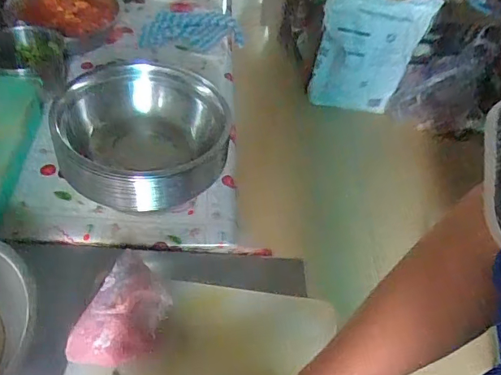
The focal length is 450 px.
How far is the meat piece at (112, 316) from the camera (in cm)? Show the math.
Endpoints: (138, 255), (69, 362)
True span ≈ 15.0 cm
Span in the image = √((138 − 69)² + (362 − 255)²) = 127 px
Depth = focal length × true span ÷ span in the image = 450 × 15.0 ÷ 127 = 53.1 cm
